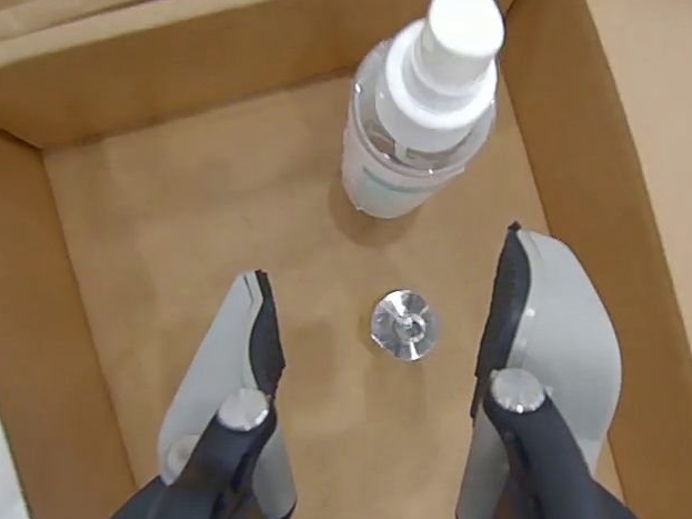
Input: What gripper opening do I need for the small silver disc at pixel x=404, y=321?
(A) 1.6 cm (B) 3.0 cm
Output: (B)
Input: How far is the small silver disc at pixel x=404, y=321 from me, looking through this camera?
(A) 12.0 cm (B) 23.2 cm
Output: (B)
